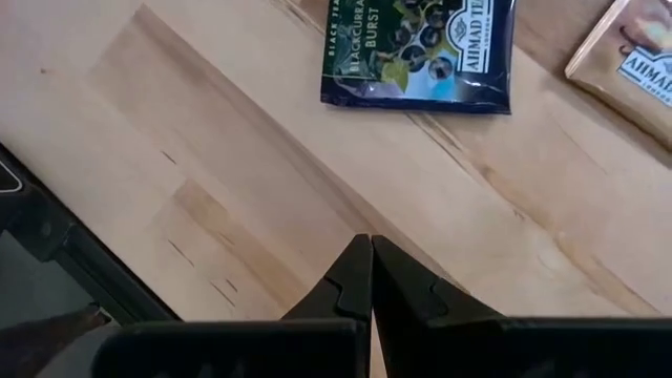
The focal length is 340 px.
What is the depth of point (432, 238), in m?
0.14
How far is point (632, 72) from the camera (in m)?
0.13
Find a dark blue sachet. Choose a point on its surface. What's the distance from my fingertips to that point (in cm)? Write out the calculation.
Where the fingertips would meet: pixel (375, 247), depth ≈ 10.9 cm
Dark blue sachet: pixel (420, 47), depth ≈ 13.7 cm
Forward = object depth − fingertip depth = 13.7 − 10.9 = 2.8 cm
Right of the fingertips ≈ 2.1 cm
Down from the fingertips ≈ -7.6 cm
Straight-line distance = √(forward² + right² + down²) = √(2.8² + 2.1² + (-7.6)²) = 8.4 cm
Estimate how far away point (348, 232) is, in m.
0.14
